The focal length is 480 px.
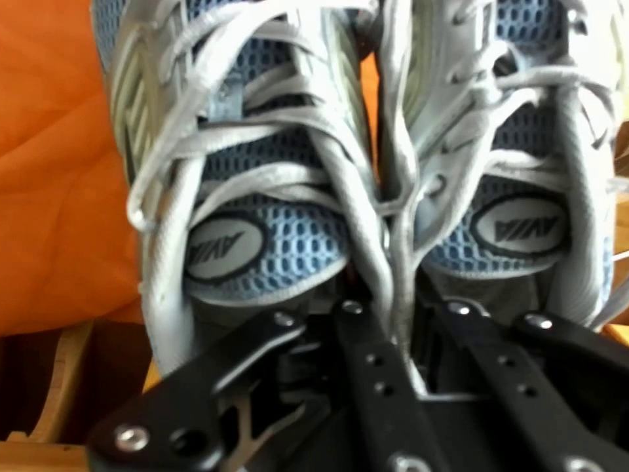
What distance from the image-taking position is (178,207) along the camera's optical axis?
0.12 metres

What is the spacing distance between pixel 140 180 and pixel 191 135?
17 mm

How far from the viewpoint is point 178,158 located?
0.394 ft

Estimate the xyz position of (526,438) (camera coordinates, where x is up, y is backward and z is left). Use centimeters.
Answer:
(-3.1, -7.7, -3.3)

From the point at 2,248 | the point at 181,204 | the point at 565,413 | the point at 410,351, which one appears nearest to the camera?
the point at 565,413

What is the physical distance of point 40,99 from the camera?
23.9 centimetres

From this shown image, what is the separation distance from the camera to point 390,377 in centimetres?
9.3

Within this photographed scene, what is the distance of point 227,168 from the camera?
12.4cm

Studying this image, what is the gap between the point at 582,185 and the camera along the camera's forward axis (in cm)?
12.9

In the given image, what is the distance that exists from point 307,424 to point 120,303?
23.0 cm

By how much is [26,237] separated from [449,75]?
0.25 metres

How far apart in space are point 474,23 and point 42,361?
1.254 feet

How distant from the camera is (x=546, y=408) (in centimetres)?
8.5

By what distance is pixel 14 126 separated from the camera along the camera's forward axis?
0.799ft

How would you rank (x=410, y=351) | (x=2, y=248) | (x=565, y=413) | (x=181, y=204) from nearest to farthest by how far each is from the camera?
(x=565, y=413), (x=181, y=204), (x=410, y=351), (x=2, y=248)

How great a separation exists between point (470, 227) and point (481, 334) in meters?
0.04

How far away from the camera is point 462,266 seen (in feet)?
0.46

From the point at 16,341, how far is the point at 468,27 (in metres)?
0.38

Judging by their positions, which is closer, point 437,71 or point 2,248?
point 437,71

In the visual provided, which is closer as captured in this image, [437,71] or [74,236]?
[437,71]

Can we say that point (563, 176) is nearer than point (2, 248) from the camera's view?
Yes

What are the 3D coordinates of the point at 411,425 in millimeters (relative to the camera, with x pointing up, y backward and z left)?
(-30, -78, -15)

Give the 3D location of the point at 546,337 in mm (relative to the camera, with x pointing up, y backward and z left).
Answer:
(-24, -116, -54)
